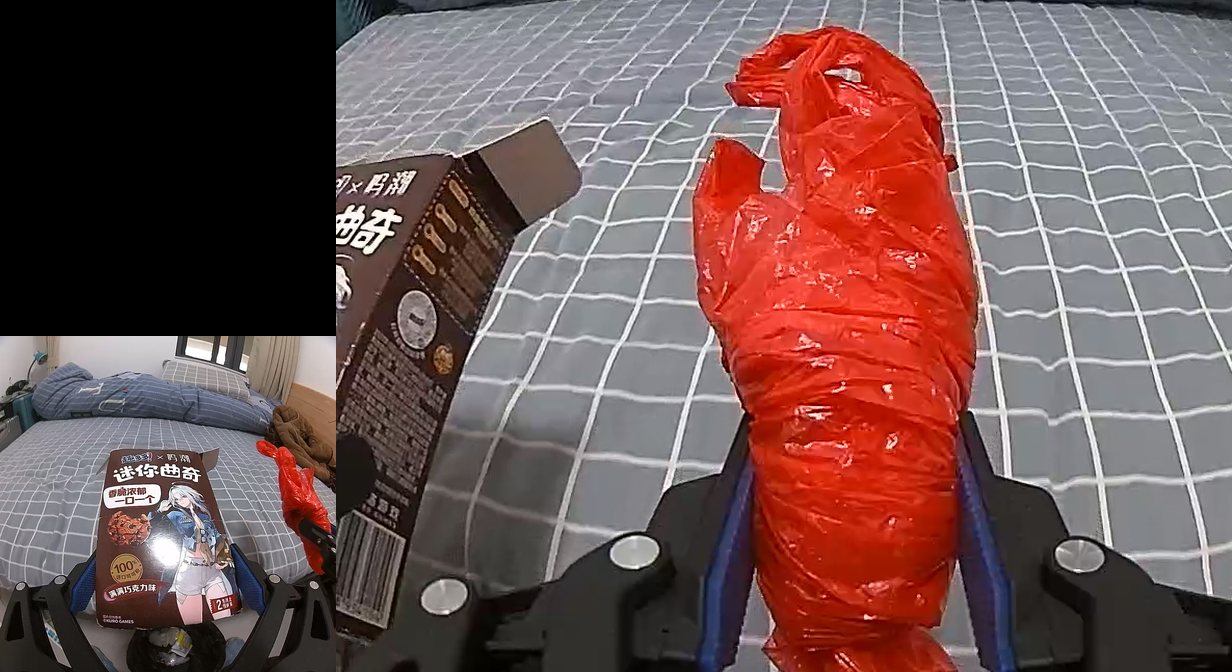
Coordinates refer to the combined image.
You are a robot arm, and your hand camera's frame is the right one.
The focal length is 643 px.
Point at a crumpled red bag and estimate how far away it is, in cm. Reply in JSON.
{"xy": [848, 349], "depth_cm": 10.7}
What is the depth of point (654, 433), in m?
0.280
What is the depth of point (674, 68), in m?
0.626
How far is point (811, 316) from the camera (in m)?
0.111
